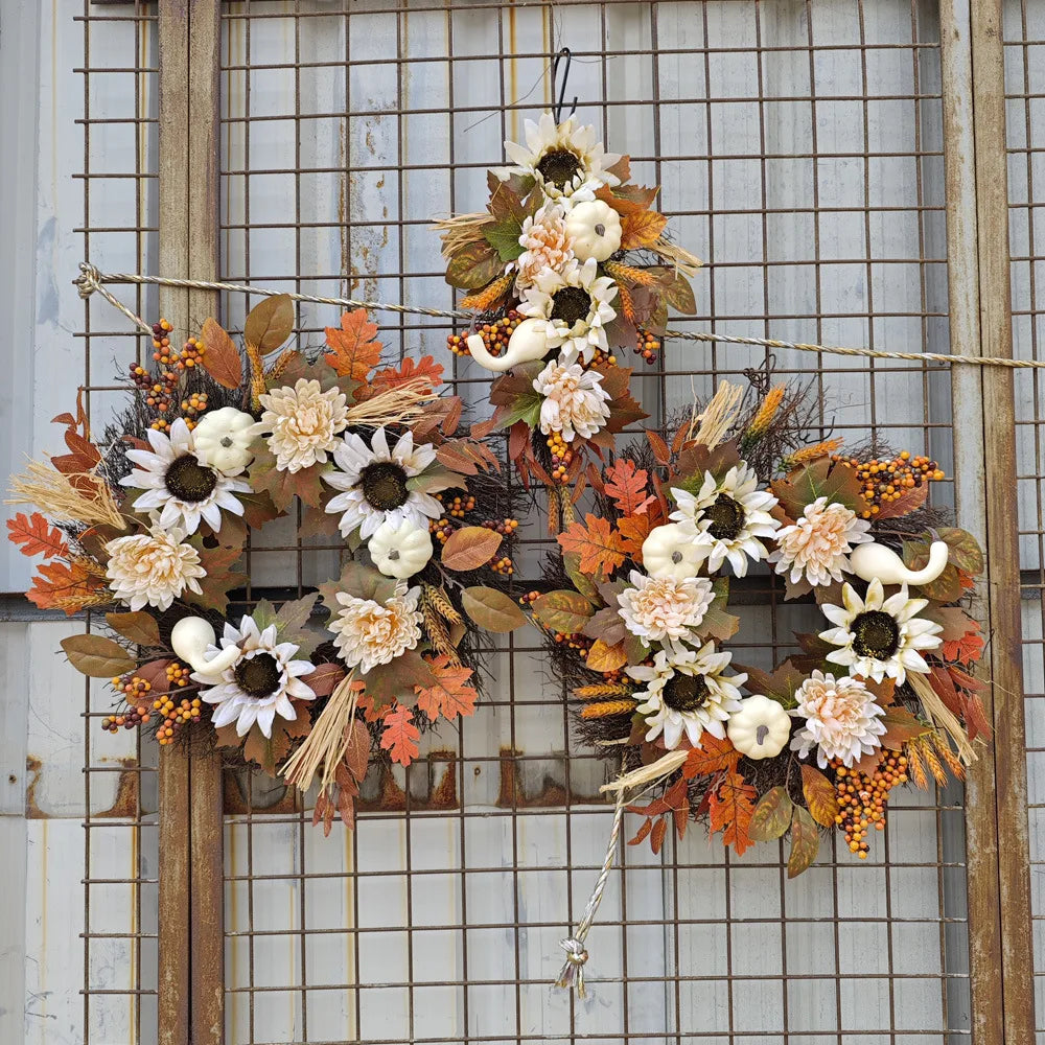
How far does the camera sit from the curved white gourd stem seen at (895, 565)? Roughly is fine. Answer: About 132 centimetres.
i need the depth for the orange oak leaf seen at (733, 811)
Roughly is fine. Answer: The orange oak leaf seen at (733, 811) sits about 135 centimetres away.
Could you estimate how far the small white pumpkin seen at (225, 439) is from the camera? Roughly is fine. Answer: Around 133 centimetres.
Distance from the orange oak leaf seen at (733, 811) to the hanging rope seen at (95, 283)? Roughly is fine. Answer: approx 99 centimetres
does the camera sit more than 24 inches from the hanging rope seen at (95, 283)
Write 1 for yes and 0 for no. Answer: 1
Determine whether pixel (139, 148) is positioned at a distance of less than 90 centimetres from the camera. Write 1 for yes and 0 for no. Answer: 0
